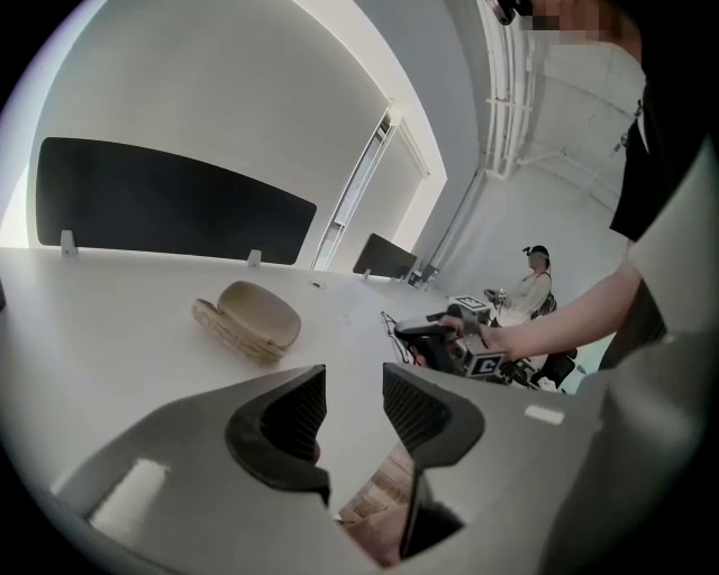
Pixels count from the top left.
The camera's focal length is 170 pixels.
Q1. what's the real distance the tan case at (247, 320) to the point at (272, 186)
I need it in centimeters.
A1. 36

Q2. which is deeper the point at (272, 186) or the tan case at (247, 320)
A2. point at (272, 186)

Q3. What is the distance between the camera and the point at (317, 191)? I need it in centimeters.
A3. 73

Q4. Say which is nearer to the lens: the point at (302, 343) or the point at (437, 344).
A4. point at (437, 344)

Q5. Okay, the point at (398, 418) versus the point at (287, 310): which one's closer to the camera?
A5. point at (398, 418)

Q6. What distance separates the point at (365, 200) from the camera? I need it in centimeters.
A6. 104

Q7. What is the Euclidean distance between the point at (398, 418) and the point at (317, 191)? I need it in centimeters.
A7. 86

